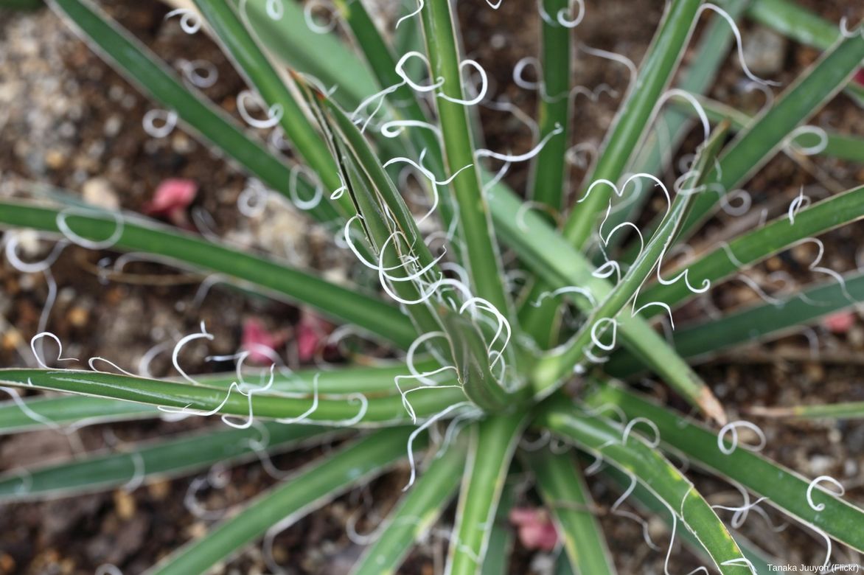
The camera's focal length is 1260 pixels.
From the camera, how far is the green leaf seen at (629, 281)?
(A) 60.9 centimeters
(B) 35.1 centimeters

B

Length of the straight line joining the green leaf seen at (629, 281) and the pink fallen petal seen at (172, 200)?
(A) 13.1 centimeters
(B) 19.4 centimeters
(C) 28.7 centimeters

C

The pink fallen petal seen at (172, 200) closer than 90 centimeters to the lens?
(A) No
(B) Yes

B

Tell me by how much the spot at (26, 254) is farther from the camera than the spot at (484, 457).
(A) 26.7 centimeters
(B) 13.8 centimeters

B

